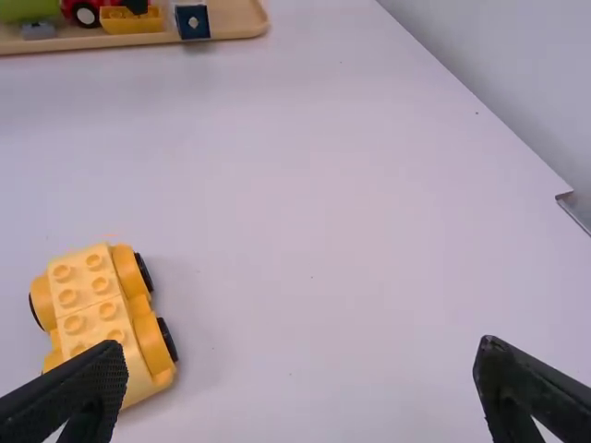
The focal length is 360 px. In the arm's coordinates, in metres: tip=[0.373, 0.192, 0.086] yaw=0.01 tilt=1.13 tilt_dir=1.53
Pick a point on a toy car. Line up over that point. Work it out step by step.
Toy car: at (90, 299)
Spot straight below the gripper: (274, 437)
Error right in the image: about -0.099 m
Error up in the image: about 0.054 m
Image right, in the arm's axes = (cos(yaw), sin(yaw)) = (cos(0.01), sin(0.01)) = (1.000, 0.010)
Image up, in the arm's axes = (-sin(yaw), cos(yaw)) = (-0.010, 1.000)
Move = error right * image right + error up * image up = -0.099 * (1.000, 0.010) + 0.054 * (-0.010, 1.000) = (-0.100, 0.053) m
Goal = tip + move = (0.373, 0.192) + (-0.100, 0.053) = (0.273, 0.245) m
Distance to move = sqrt((-0.100)^2 + 0.053^2) = 0.113 m
Lined up to begin with (within 0.02 m)? 0.113 >= 0.02, so no
